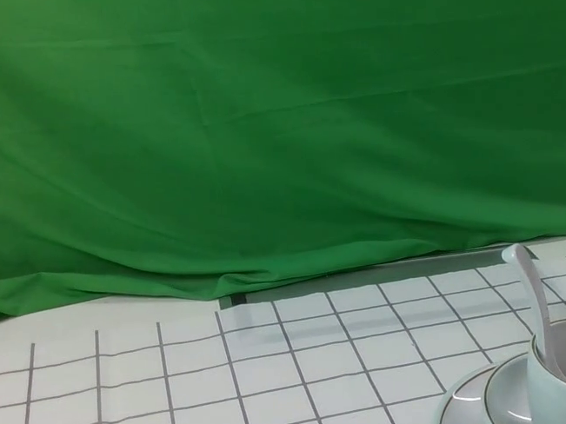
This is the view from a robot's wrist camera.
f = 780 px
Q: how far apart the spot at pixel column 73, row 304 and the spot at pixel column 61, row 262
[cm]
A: 3.7
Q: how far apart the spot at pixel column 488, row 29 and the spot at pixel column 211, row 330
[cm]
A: 35.1
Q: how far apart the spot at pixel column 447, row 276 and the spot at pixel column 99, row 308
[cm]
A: 30.2
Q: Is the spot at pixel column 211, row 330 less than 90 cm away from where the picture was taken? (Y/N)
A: Y
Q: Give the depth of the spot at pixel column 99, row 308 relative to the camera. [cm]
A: 67.5
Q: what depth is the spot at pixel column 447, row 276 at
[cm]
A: 69.9
